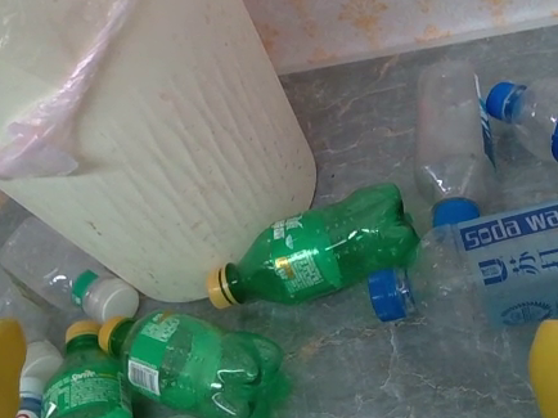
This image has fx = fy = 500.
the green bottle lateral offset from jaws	right 2.3 centimeters
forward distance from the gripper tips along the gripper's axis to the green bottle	21.7 centimeters
